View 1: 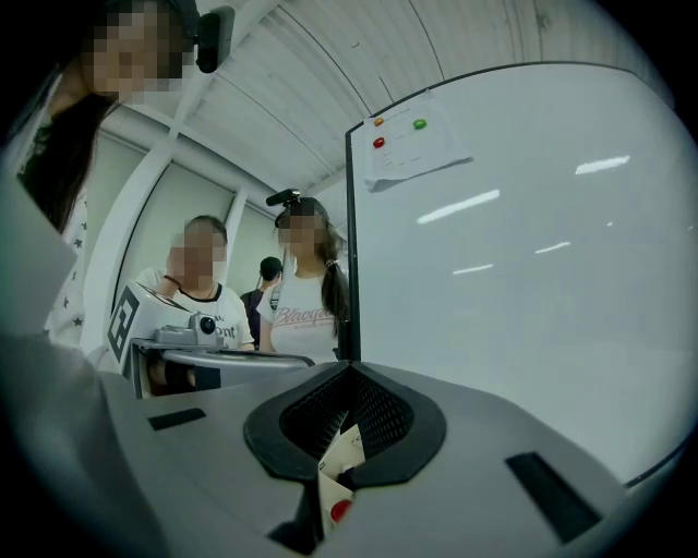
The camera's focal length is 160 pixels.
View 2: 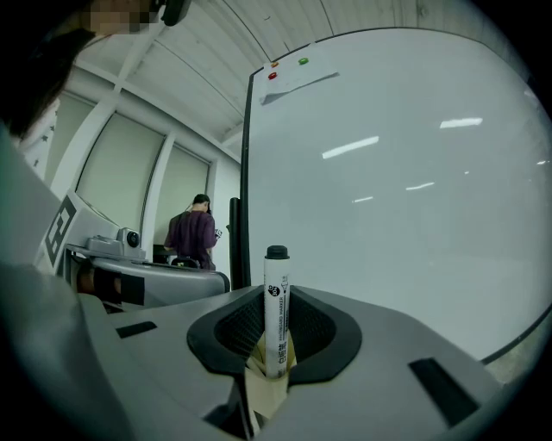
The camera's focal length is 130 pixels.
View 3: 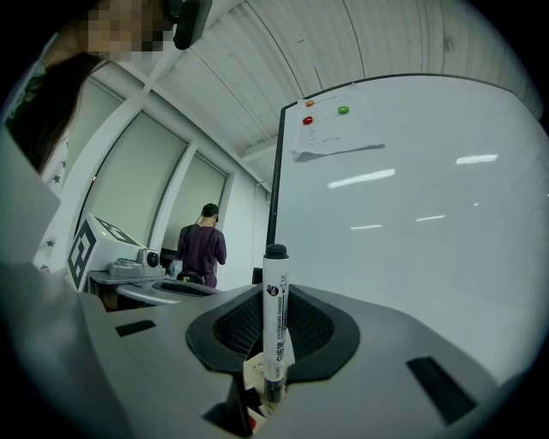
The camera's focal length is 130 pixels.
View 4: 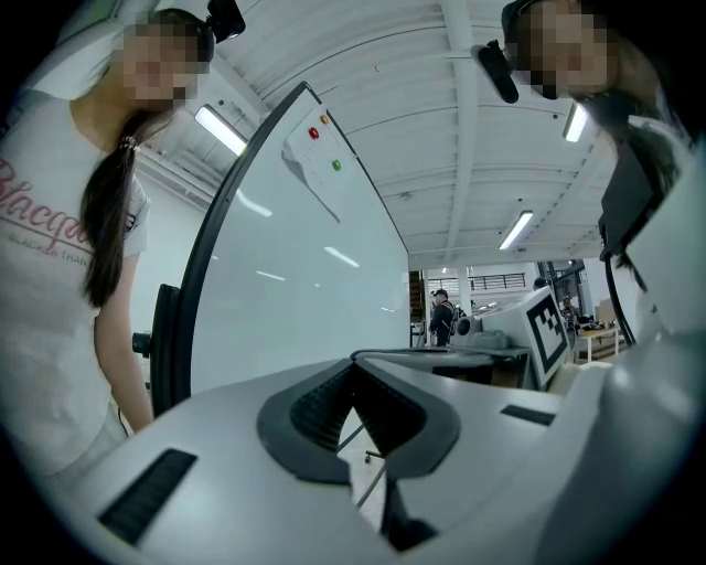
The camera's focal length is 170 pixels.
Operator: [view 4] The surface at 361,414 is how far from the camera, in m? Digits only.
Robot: 0.09
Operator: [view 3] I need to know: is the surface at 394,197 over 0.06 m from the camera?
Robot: Yes.
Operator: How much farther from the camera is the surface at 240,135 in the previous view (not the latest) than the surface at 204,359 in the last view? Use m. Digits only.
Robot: 1.37
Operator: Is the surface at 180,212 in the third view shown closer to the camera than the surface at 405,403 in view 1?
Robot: No.
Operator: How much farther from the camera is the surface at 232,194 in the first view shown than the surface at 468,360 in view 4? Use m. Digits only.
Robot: 1.26
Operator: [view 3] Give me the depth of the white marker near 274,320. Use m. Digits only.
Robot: 0.08
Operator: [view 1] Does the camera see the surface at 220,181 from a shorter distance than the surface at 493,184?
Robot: No.
